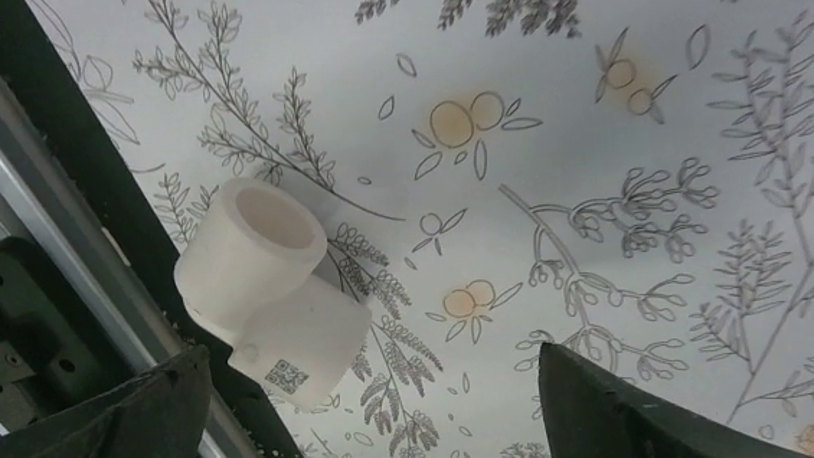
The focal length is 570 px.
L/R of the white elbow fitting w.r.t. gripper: Left.
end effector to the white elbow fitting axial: 1 centimetre.
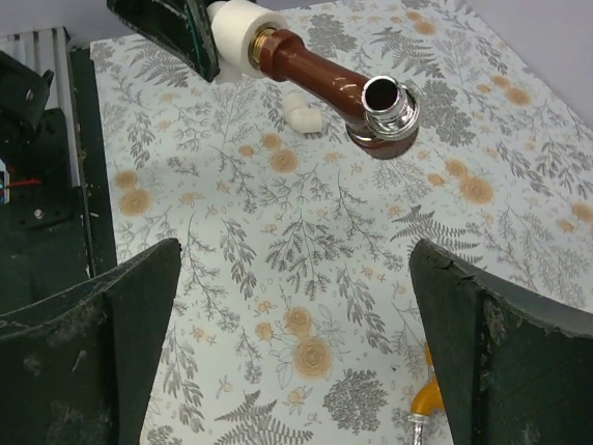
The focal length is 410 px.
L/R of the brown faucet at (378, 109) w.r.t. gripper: Right.
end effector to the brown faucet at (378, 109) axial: 5 centimetres.
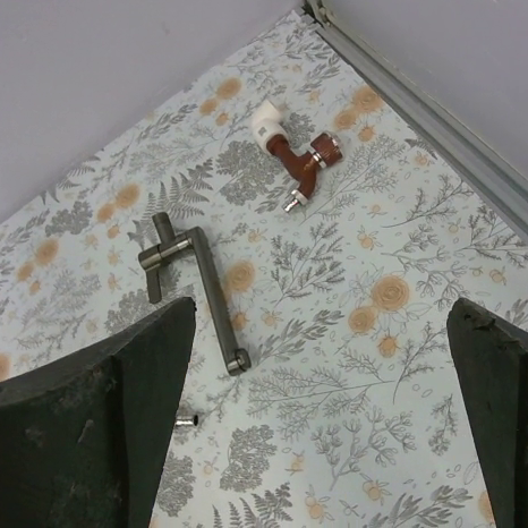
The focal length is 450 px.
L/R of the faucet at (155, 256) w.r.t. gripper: Left.
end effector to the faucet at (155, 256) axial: 27 centimetres.
